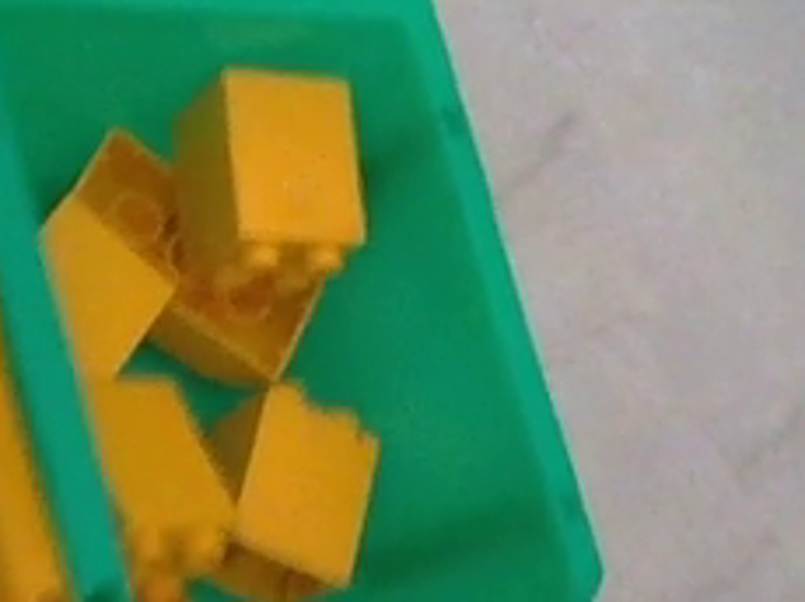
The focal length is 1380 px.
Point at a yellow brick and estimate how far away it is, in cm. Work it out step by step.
Pixel: (299, 460)
Opposite edges: (294, 386), (294, 600)
Span in pixels = 600 − 386 = 214 px
True span ≈ 5.1 cm
Distance = focal length × true span ÷ span in pixels = 1380 × 5.1 ÷ 214 = 32.9 cm
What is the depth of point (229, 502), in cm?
29.4
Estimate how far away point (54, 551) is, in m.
0.234
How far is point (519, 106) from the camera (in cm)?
43.1
